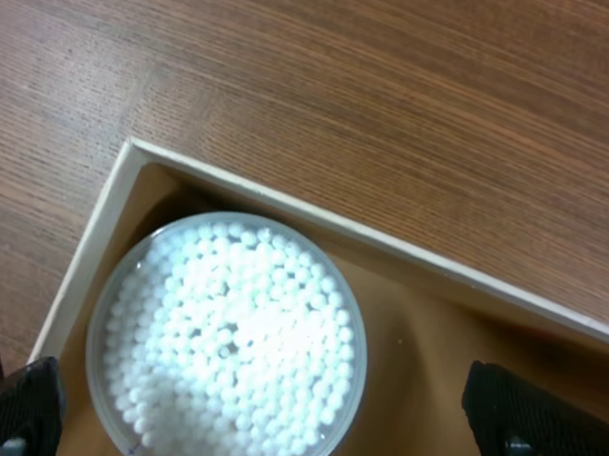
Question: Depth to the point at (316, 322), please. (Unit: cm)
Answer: 12.2 centimeters

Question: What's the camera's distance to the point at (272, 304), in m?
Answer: 0.123 meters

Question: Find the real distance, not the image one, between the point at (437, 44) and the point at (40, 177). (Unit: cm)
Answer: 21.2 centimeters

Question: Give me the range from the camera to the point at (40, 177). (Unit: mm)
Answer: 202 millimeters

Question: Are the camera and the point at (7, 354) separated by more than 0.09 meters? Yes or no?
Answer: Yes

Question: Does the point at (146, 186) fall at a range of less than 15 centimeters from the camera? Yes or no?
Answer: Yes

